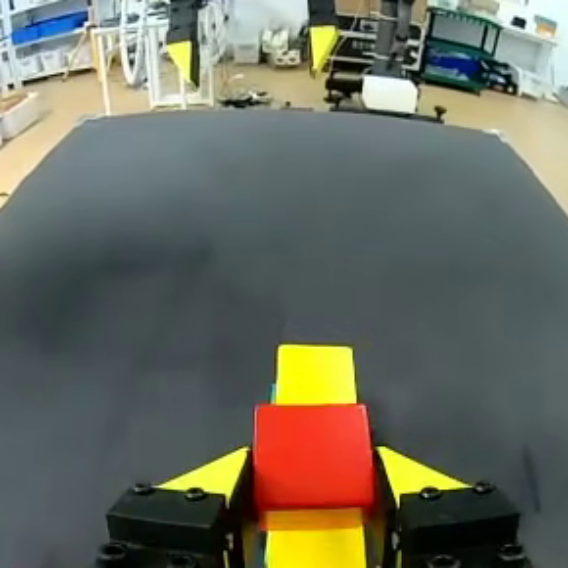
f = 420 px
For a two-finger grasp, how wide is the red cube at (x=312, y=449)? 0.029 m
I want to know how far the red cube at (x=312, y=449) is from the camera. 0.099 m
